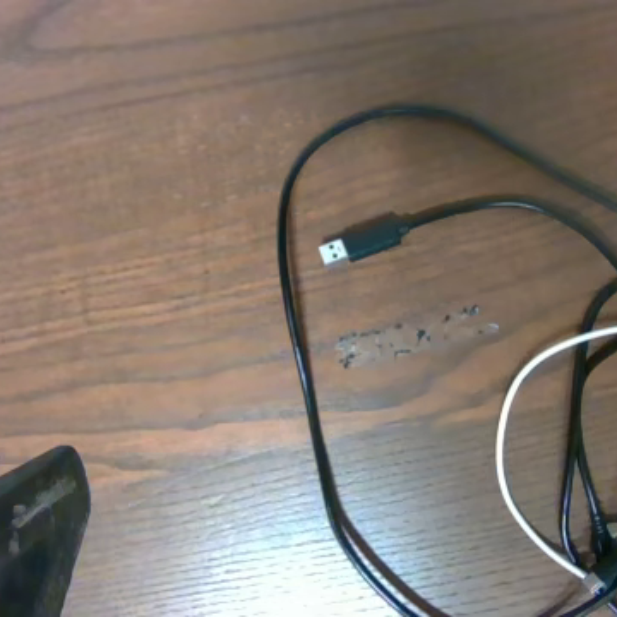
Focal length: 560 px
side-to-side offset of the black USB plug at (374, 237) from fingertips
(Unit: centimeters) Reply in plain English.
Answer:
Best guess: 0.8 cm right.
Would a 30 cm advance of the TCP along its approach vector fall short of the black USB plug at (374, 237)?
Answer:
no
